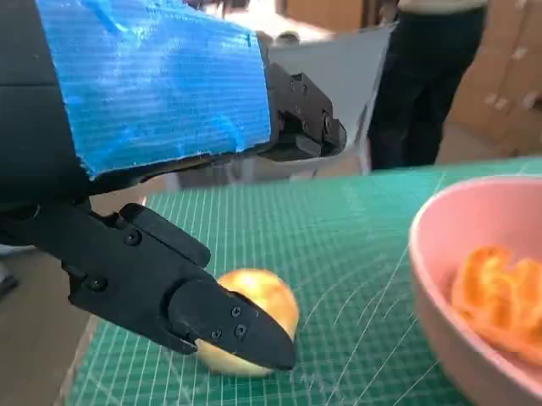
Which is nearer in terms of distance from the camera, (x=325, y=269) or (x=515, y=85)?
(x=325, y=269)

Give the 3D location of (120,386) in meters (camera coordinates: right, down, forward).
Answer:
(-0.101, 0.124, 0.223)

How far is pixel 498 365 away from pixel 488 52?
2420 mm

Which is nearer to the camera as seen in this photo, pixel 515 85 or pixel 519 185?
pixel 519 185

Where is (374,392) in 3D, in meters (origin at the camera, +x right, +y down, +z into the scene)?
(0.067, 0.121, 0.212)

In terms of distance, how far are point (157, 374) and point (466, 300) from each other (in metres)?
0.214

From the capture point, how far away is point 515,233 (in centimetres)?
26.5

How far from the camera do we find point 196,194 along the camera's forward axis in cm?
42.1

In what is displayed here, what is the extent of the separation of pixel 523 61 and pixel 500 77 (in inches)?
5.51

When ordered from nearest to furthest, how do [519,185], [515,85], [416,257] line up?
[416,257], [519,185], [515,85]

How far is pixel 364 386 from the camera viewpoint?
0.707 feet

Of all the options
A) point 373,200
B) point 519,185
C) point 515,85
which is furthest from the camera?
point 515,85

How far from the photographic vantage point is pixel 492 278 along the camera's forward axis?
22.1cm

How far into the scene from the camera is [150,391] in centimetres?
22.0

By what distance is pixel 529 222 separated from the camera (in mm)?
261

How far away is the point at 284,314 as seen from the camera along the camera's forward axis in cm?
22.3

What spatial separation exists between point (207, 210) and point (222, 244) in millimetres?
67

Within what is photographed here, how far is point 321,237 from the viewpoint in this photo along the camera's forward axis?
1.116 feet

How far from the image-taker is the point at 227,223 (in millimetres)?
368

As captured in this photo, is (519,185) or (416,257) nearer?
(416,257)

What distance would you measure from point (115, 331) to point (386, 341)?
208mm

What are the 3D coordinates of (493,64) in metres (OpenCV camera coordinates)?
(1.323, -0.833, 1.946)
